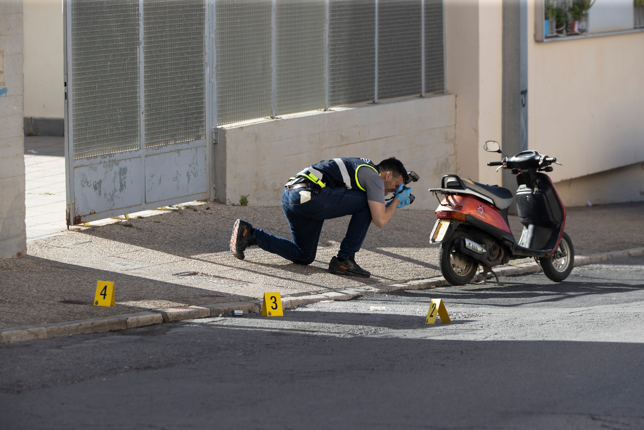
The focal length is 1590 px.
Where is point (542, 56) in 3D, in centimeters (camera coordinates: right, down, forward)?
(416, -298, 2994)

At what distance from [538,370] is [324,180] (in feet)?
21.4

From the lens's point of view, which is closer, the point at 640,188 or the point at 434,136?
the point at 434,136

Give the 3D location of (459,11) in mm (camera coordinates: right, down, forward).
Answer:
(2514, -3726, 29094)

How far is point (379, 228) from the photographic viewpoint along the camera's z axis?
875 inches

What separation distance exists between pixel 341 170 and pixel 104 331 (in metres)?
4.96

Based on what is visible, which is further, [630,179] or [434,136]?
[630,179]

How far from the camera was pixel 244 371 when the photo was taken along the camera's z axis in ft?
32.2

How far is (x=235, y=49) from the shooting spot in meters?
22.5

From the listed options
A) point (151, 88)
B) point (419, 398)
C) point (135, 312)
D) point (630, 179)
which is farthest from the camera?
point (630, 179)

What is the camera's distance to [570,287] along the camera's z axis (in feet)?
56.3

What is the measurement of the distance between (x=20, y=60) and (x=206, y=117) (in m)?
5.97

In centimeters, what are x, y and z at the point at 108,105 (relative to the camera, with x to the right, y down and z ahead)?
(-259, -132, 1922)

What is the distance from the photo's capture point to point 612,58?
33.5 m

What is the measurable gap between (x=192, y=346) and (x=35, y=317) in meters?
1.62

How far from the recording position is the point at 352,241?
54.4 feet

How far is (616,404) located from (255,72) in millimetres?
14957

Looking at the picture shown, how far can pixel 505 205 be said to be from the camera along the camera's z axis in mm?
17203

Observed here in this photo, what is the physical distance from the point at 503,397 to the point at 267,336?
3.00 metres

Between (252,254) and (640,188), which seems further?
(640,188)

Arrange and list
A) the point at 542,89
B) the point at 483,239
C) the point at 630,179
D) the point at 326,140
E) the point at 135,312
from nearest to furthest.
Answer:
the point at 135,312
the point at 483,239
the point at 326,140
the point at 542,89
the point at 630,179

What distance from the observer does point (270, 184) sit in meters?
23.4

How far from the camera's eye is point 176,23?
68.2 feet
